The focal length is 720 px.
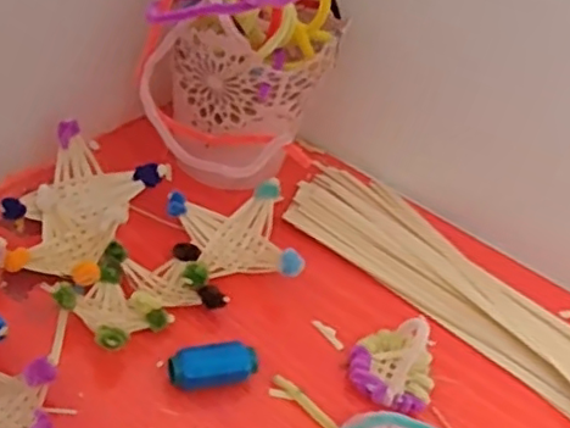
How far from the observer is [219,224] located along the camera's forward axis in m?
0.546

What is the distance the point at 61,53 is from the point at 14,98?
0.171 feet

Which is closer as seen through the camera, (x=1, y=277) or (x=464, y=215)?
(x=1, y=277)

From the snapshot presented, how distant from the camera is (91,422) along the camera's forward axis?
1.366ft

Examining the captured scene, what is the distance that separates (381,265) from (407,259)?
0.021 meters

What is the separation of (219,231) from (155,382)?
5.22 inches

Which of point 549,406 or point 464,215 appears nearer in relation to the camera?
point 549,406

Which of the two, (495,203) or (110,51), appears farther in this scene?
(495,203)

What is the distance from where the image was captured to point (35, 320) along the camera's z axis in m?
0.458

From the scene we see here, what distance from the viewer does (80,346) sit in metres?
0.464

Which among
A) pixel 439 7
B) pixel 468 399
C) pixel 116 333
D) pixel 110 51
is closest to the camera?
pixel 116 333

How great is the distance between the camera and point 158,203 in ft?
1.801

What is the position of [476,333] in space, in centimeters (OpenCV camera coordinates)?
(12.8, 8.5, 54.0)

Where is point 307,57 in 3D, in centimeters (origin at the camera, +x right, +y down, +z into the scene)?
(1.1, -10.6, 51.5)

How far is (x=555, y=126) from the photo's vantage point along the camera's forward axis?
0.639 meters

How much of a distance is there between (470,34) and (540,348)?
0.258m

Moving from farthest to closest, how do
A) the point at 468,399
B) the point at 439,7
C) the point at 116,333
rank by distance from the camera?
the point at 439,7, the point at 468,399, the point at 116,333

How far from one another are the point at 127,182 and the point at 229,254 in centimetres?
9.7

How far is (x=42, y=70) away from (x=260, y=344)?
25.3 cm

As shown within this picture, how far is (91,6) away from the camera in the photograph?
20.60 inches

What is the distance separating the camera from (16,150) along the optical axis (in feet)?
1.720

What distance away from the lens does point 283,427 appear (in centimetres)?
44.6

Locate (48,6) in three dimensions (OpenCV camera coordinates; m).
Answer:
(-0.164, -0.144, 0.481)
